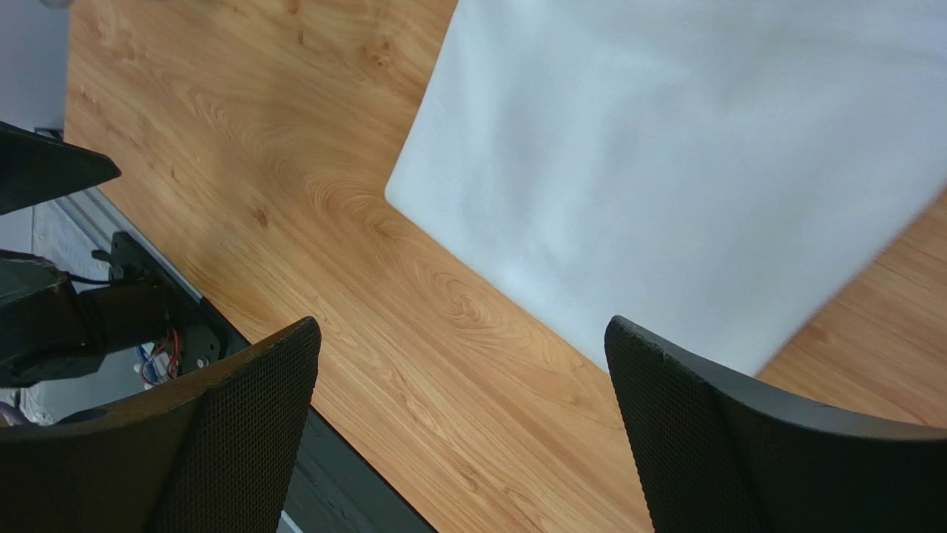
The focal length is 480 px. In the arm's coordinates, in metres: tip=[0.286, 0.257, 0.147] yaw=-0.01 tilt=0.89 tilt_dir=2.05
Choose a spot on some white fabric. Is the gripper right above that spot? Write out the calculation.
White fabric: pixel (672, 160)
Going straight down, the gripper lands at: (580, 272)
Error right in the image: about 0.041 m
Error up in the image: about 0.055 m
Image right, in the arm's axes = (cos(yaw), sin(yaw)) = (cos(-0.01), sin(-0.01)) = (1.000, -0.010)
Image up, in the arm's axes = (-sin(yaw), cos(yaw)) = (0.010, 1.000)
Move = error right * image right + error up * image up = 0.041 * (1.000, -0.010) + 0.055 * (0.010, 1.000) = (0.042, 0.055) m
Goal = tip + move = (0.286, 0.257) + (0.042, 0.055) = (0.328, 0.312) m
Length of the move = sqrt(0.042^2 + 0.055^2) = 0.069 m
Lined up (within 0.02 m)? 0.069 >= 0.02, so no
